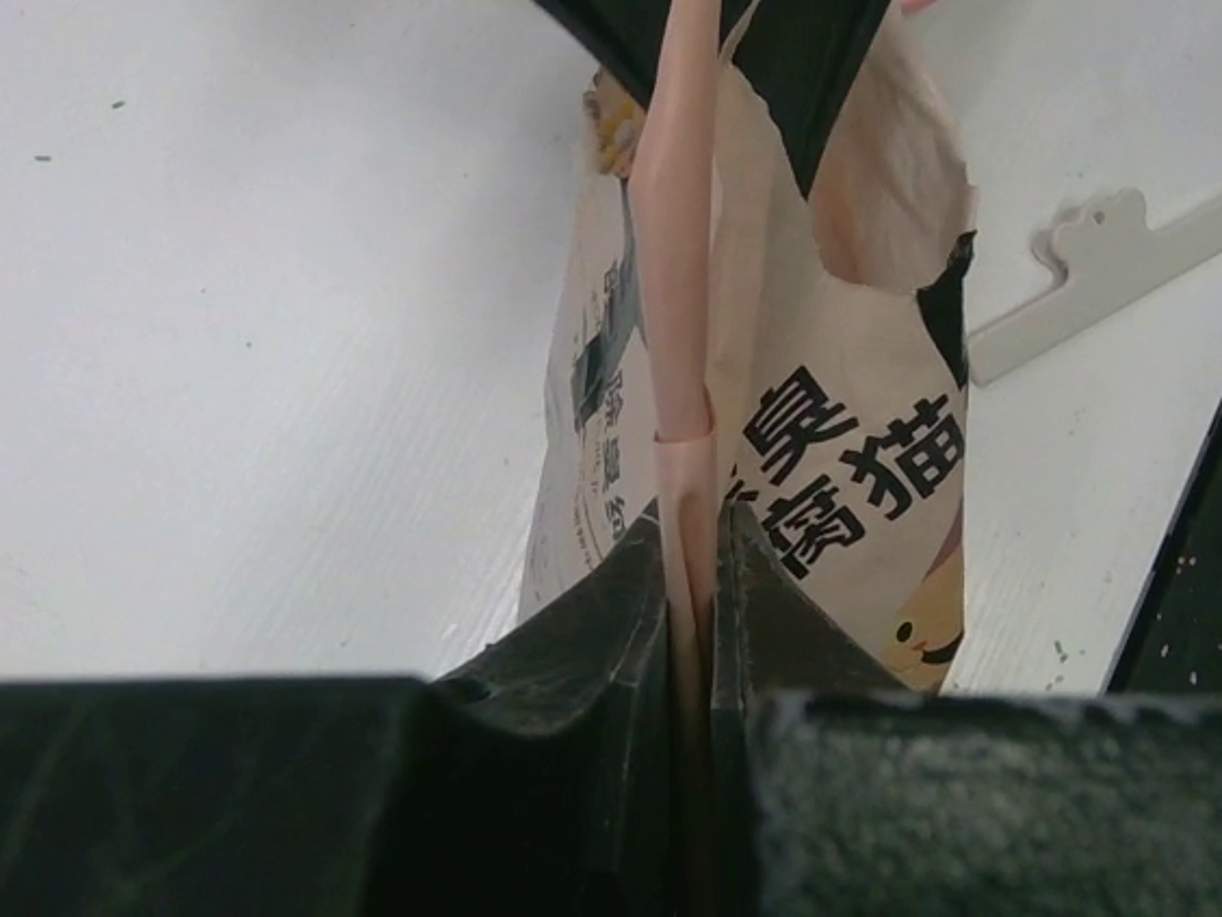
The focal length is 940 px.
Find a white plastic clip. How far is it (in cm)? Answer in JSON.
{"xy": [1114, 261], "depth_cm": 38.9}
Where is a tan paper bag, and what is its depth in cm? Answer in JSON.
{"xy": [839, 384], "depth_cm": 18.0}
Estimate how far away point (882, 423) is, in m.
0.19
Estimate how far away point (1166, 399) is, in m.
0.39
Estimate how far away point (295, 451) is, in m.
0.37
